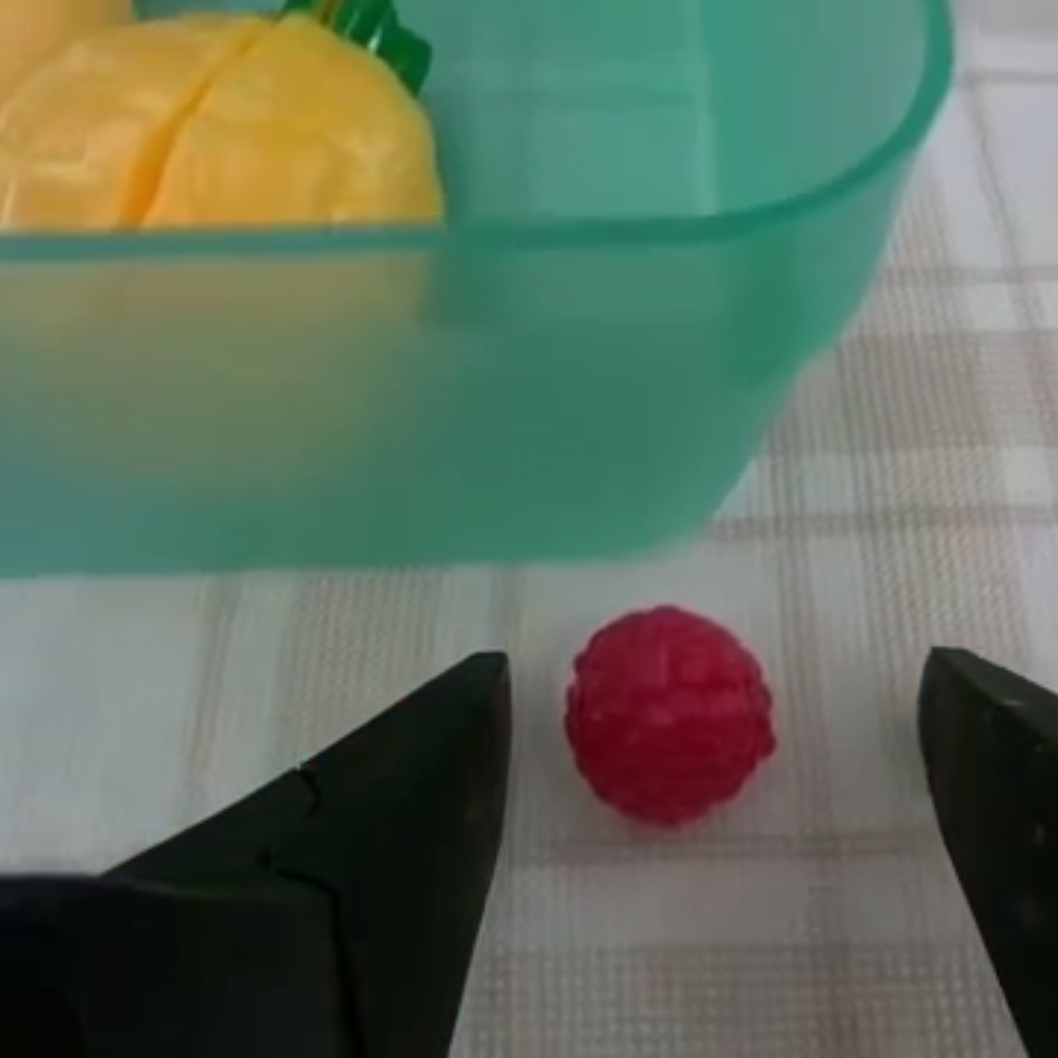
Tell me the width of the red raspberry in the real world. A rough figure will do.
~22 millimetres
